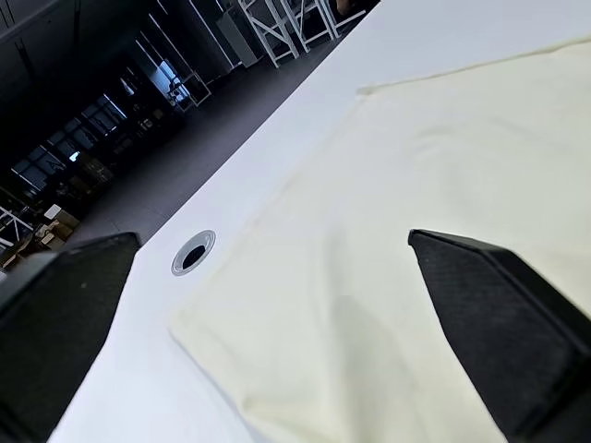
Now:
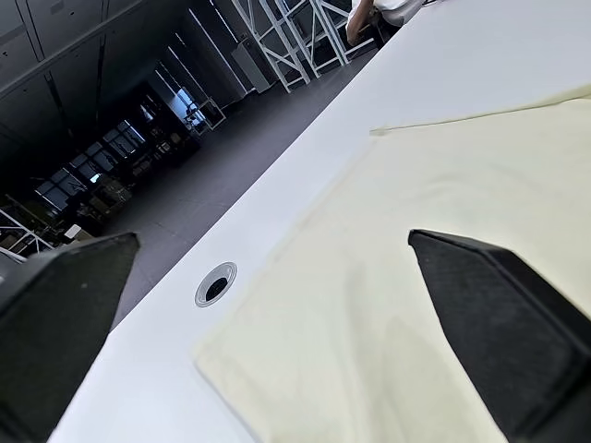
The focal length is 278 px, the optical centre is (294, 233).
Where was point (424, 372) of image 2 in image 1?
[407, 325]
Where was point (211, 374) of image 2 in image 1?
[184, 340]
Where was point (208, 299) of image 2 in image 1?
[184, 267]
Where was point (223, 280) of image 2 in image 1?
[201, 247]
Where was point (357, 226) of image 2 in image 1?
[342, 186]
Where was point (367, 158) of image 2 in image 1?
[355, 118]
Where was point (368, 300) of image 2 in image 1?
[351, 257]
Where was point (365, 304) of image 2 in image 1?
[347, 261]
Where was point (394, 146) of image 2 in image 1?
[383, 104]
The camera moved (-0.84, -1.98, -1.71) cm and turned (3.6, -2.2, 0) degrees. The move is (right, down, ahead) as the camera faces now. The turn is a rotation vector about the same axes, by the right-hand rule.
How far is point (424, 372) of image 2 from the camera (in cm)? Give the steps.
Same point in image 1: (407, 325)
Lens distortion: small
Without the rotation = (407, 325) rotated by (-3.6, 2.2, 0) degrees = (422, 347)
Disparity in y = 347 - 372 = -25 px
Pixels from centre = 347 - 233 = 114 px
Depth = (focal length · move down - pixels from centre · move ahead) / disparity = (278 · (-1.98) - 114 · (-1.71)) / (-25) = (-550.44 - (-194.94)) / (-25) = -355.5 / (-25) = 14.2 cm
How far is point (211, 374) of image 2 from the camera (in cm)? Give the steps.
Same point in image 1: (184, 340)
Lens distortion: small
Without the rotation = (184, 340) rotated by (-3.6, 2.2, 0) degrees = (193, 359)
Disparity in x = 193 - 211 = -18 px
Pixels from centre = 193 - 294 = -101 px
Depth = (focal length · move right - pixels from centre · move ahead) / disparity = (278 · (-0.84) - (-101) · (-1.71)) / (-18) = (-233.52 - 172.71) / (-18) = -406.23 / (-18) = 22.6 cm
